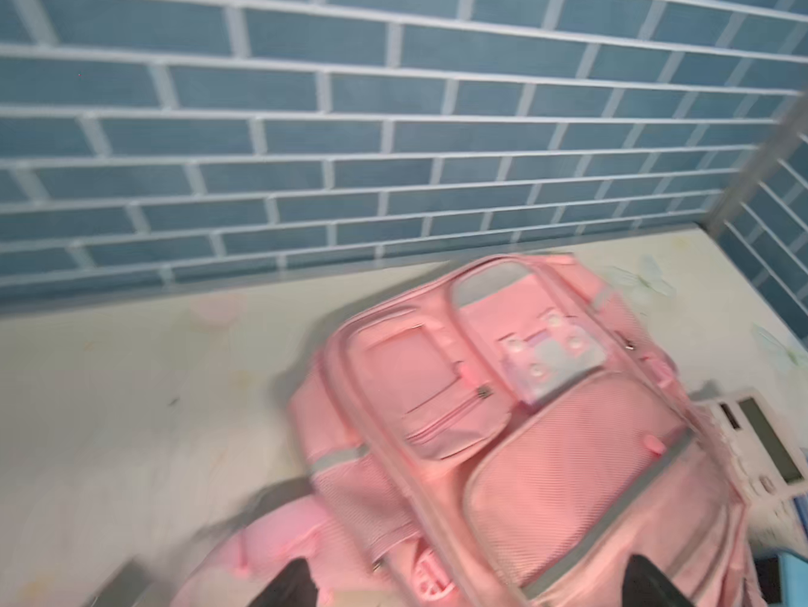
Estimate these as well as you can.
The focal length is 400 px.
fingers to the bag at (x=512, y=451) forward along the gripper's pointing direction - 217 mm
the bag left or right of hand - Right
